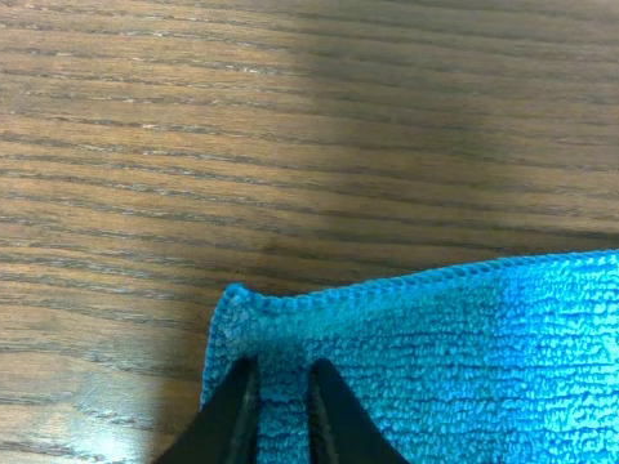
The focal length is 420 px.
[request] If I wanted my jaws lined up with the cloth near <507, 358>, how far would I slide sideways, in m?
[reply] right by 0.054 meters
